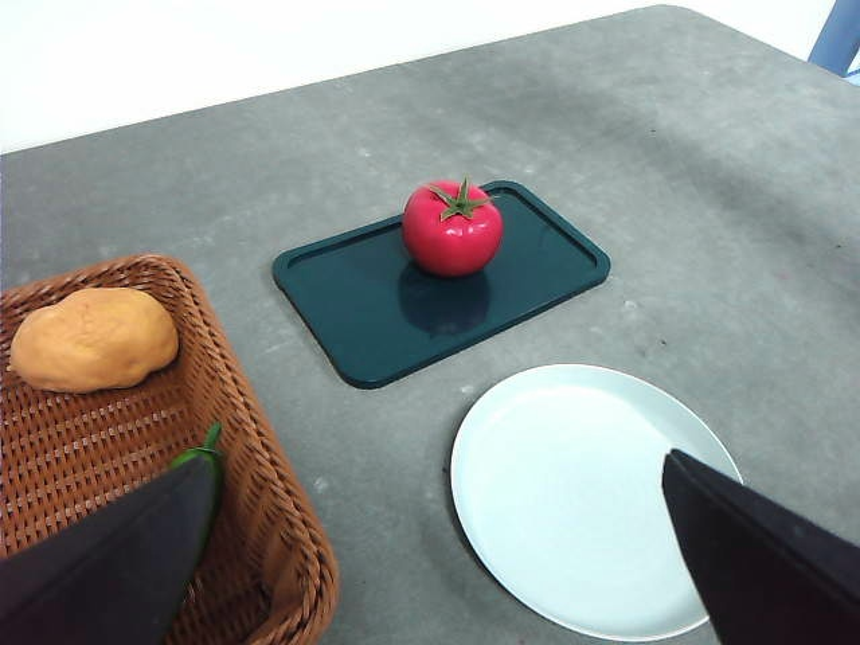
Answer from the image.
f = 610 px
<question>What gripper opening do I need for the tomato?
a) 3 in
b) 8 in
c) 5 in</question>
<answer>a) 3 in</answer>
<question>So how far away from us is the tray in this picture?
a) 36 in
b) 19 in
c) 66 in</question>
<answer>b) 19 in</answer>
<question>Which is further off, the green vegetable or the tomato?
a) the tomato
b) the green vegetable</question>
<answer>a) the tomato</answer>
